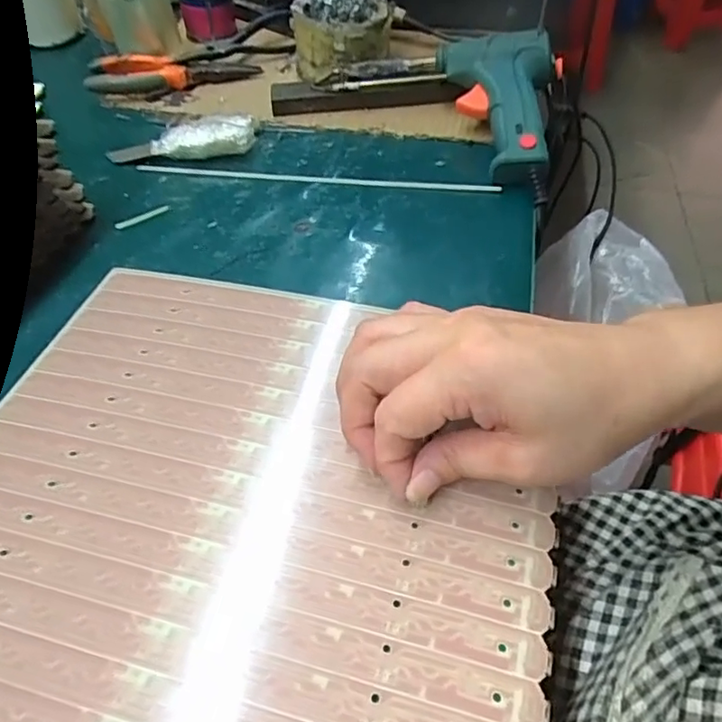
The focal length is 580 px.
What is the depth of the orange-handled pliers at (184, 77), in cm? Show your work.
Opposite edges: (88, 75), (259, 74)
Physical span across the view ≈ 16.0 cm
Apparent span = √((259 - 88)² + (75 - 74)²) = 171 px
Depth = focal length · physical span / apparent span = 580 · 16.0 / 171 = 54.3 cm
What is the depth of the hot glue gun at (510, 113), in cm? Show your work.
Opposite edges: (496, 33), (495, 184)
Physical span across the view ≈ 11.5 cm
Apparent span = √((496 - 495)² + (184 - 33)²) = 151 px
Depth = focal length · physical span / apparent span = 580 · 11.5 / 151 = 44.2 cm
